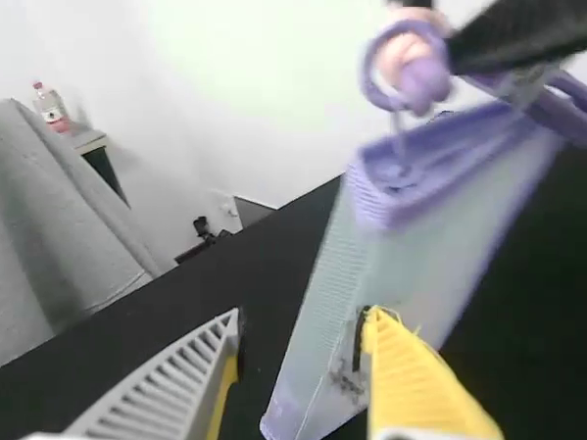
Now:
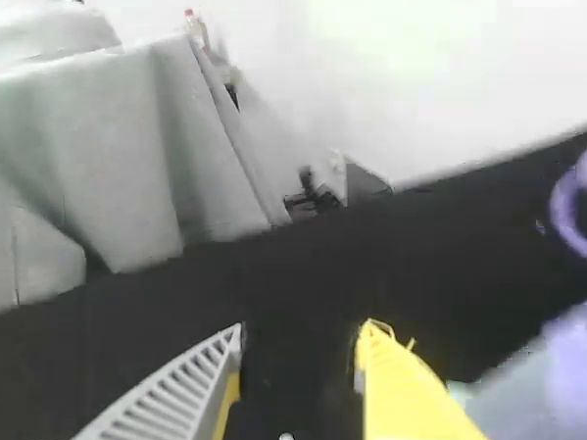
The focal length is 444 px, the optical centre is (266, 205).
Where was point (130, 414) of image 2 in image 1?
on the gripper
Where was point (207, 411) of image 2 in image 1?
on the gripper
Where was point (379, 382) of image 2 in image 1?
on the gripper
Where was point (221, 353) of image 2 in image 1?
on the gripper
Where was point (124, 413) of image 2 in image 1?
on the gripper
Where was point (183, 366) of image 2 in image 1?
on the gripper
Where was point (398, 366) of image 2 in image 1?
on the gripper
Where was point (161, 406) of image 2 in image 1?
on the gripper
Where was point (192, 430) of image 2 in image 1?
on the gripper
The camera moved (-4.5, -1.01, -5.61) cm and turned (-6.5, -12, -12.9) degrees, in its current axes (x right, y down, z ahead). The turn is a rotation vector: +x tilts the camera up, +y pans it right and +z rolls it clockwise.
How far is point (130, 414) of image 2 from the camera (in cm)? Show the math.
Same point in image 1: it moves with the camera, so can't triangulate
Depth ≈ 9.1 cm
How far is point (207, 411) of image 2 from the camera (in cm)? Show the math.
Same point in image 1: it moves with the camera, so can't triangulate
Depth ≈ 9.6 cm
